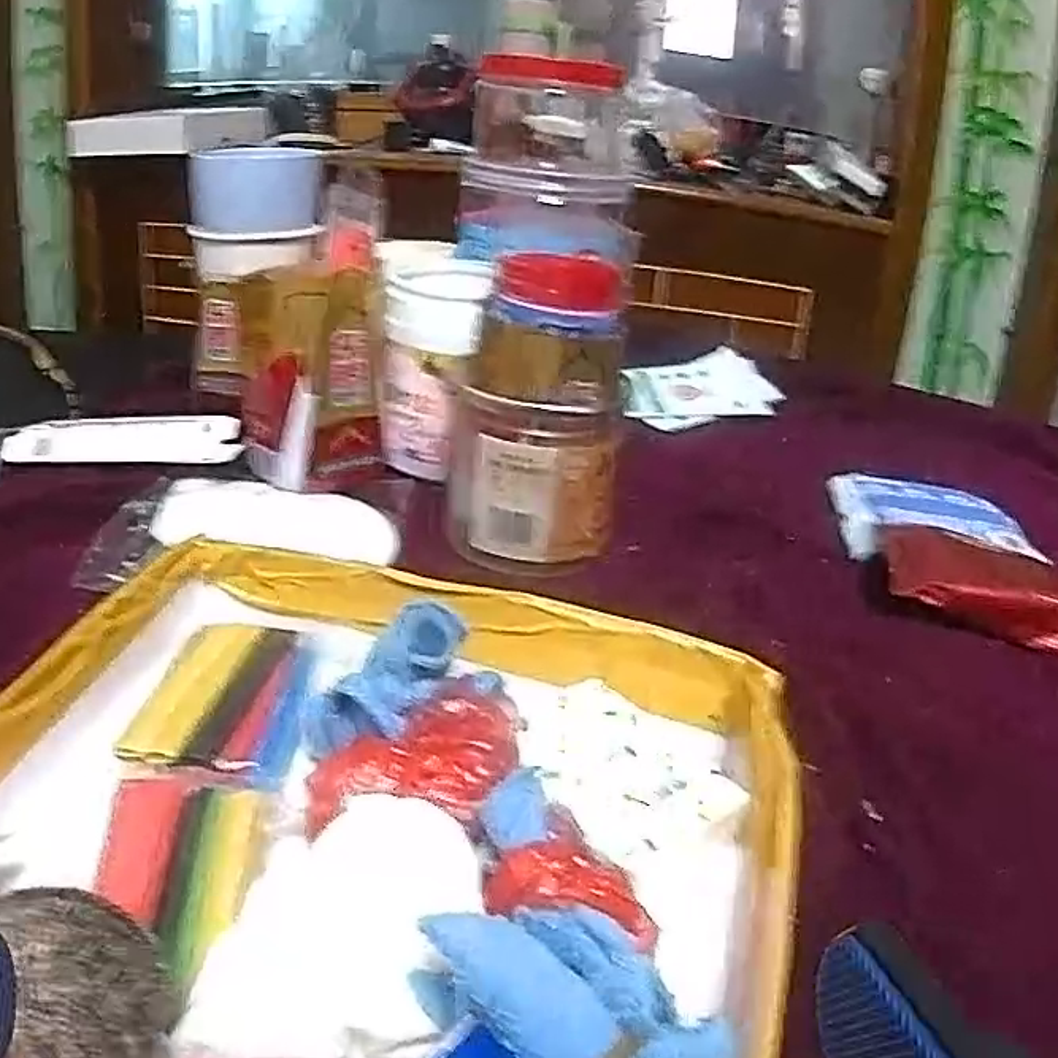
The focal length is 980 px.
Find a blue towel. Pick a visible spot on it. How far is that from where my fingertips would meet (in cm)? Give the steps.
Where the fingertips would meet: pixel (412, 897), depth ≈ 13.1 cm
Blue towel: pixel (410, 660), depth ≈ 28.7 cm
Ahead = object depth − fingertip depth = 28.7 − 13.1 = 15.6 cm
Right of the fingertips ≈ -0.1 cm
Down from the fingertips ≈ -3.0 cm
Straight-line distance = √(ahead² + right² + down²) = √(15.6² + (-0.1)² + (-3.0)²) = 15.9 cm
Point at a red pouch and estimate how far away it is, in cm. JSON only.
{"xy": [990, 589], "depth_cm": 40.9}
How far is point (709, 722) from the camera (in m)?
0.325
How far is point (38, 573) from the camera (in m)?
0.406
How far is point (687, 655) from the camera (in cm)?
32.3
